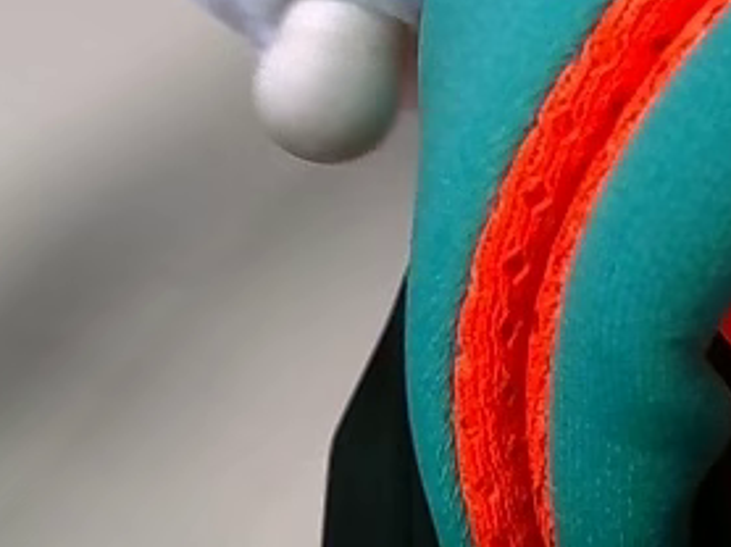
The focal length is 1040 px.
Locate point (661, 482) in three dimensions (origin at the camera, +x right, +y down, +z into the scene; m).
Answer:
(0.021, 0.015, 0.074)

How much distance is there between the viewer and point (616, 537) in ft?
0.246

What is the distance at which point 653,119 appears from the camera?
6.2cm

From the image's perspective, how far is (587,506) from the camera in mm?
75

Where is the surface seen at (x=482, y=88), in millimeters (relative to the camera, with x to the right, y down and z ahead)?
(8, -12, 69)

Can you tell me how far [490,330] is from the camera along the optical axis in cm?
7.2

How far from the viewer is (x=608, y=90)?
0.208ft

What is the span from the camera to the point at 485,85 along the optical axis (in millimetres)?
69

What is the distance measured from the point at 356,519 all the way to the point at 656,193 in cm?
3.8

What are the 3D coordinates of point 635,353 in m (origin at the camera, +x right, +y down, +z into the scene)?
(0.018, 0.006, 0.070)

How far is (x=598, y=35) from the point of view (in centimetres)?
6.2

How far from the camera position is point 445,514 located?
0.259ft

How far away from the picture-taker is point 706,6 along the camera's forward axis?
2.33 inches

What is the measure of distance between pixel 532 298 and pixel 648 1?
2.2cm

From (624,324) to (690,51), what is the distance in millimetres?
19
